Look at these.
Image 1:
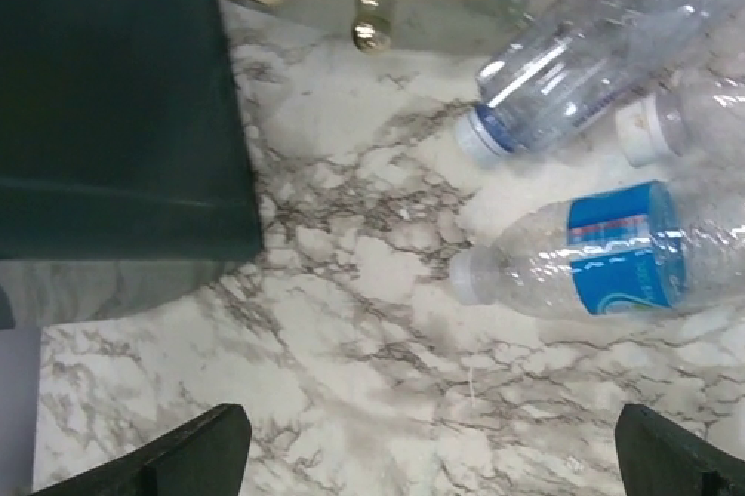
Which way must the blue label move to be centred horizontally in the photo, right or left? left
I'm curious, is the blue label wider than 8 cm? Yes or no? no
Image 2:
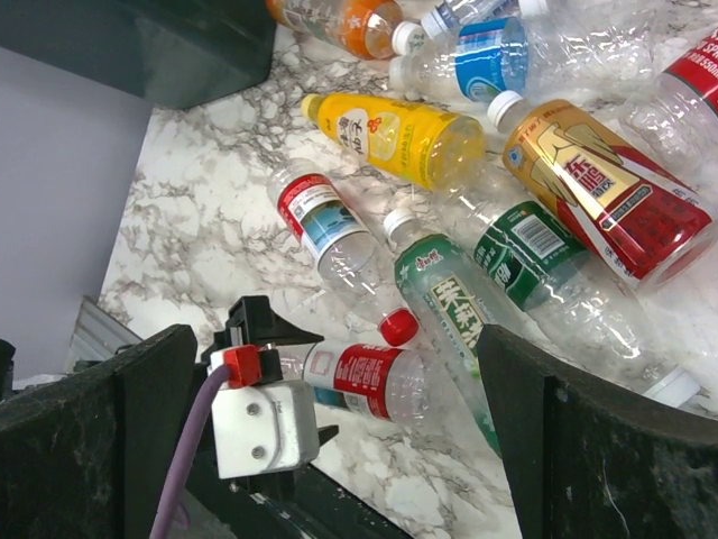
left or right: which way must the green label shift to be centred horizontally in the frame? left
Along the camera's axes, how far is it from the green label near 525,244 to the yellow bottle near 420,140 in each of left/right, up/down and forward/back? left 6.7 cm, then up 8.7 cm, then forward 5.3 cm
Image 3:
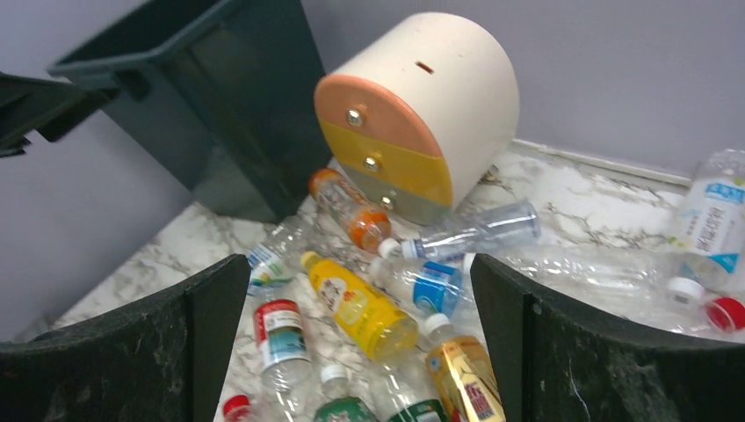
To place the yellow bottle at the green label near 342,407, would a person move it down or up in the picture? down
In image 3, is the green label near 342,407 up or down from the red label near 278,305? down
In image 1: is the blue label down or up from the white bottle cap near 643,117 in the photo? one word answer down
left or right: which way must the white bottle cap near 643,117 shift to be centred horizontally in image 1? left
